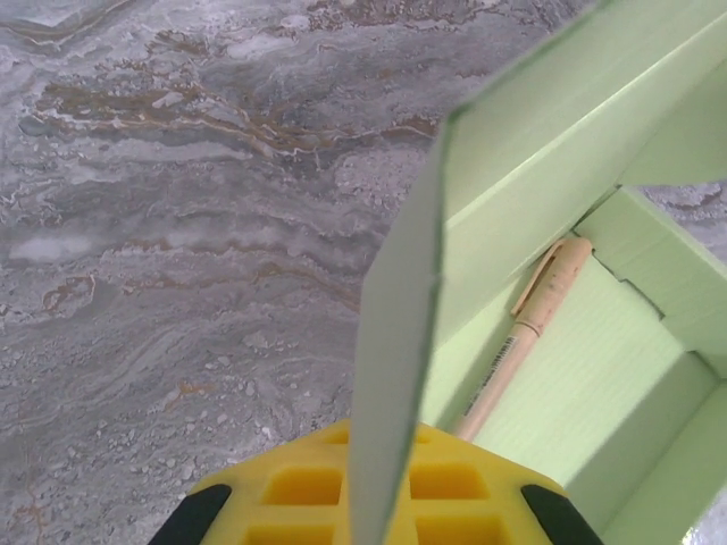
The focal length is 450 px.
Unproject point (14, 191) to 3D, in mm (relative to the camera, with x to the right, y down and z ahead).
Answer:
(-169, -39, 210)

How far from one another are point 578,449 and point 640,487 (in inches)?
1.13

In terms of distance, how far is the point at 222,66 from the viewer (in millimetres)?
253

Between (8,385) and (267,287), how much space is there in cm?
11.0

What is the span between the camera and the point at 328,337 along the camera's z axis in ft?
0.66

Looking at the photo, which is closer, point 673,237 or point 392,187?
point 673,237

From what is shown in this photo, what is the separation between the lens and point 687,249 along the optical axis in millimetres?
192

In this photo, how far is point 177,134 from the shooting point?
0.763 feet

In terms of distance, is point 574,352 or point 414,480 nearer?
point 414,480

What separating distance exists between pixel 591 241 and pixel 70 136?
26.8 centimetres

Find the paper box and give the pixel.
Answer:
(534, 170)

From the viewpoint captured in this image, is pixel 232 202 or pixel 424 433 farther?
pixel 232 202

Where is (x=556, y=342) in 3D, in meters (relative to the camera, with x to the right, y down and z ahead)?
(0.088, 0.032, 0.208)

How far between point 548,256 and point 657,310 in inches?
2.48

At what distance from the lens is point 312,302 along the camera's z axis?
0.681 ft

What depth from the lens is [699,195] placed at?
0.26m

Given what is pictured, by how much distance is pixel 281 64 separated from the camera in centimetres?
25.8

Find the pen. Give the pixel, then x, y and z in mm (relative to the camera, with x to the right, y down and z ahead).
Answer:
(517,342), at (66, 31, 198)

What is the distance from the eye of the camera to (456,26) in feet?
0.94
